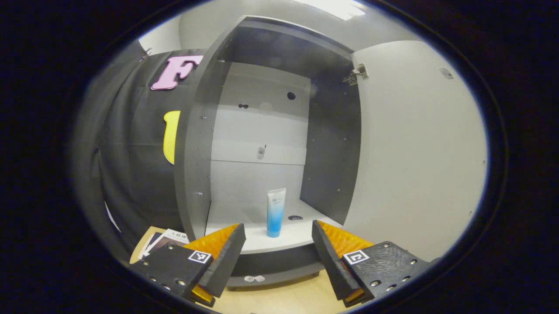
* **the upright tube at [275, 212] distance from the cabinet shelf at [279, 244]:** 8.7 cm
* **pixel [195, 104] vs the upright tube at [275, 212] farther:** the upright tube at [275, 212]
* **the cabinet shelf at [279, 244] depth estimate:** 25.4 cm
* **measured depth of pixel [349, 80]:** 32.3 cm
